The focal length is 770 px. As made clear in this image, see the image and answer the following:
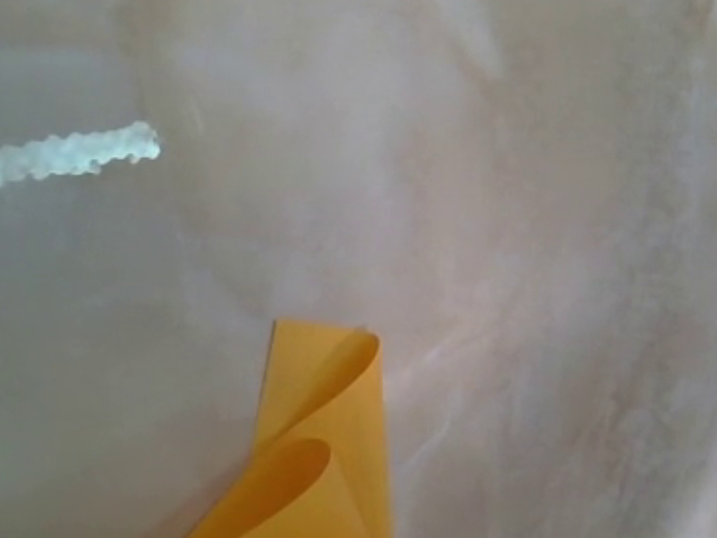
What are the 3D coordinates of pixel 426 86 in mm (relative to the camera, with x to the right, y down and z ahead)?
(8, -22, 94)

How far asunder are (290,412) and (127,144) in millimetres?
34

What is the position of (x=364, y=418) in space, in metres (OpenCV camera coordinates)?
(0.001, 0.018, 0.091)

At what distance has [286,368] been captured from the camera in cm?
8.2

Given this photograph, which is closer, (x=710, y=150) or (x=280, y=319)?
(x=280, y=319)

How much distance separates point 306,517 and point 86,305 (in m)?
0.033

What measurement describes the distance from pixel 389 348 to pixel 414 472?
0.020 meters

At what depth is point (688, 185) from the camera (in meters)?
0.168

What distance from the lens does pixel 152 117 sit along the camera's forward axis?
67 mm

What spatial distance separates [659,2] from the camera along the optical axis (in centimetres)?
14.3

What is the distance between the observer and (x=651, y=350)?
16.5cm

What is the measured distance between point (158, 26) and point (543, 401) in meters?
0.090

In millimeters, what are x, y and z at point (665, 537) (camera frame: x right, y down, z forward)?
(80, 70, 192)

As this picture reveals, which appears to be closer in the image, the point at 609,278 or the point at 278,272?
the point at 278,272

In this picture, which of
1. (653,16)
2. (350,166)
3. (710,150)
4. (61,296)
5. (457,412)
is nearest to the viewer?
(61,296)

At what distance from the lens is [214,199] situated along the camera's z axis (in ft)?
0.238

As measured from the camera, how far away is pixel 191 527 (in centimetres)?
7.5

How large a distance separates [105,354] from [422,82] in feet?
0.164

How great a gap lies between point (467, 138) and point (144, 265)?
5.1cm

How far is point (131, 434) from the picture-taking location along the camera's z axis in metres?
0.069

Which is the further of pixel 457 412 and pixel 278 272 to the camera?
pixel 457 412

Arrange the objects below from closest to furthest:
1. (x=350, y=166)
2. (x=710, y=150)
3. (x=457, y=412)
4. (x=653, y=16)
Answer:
(x=350, y=166)
(x=457, y=412)
(x=653, y=16)
(x=710, y=150)

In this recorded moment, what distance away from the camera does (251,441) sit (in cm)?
8.0
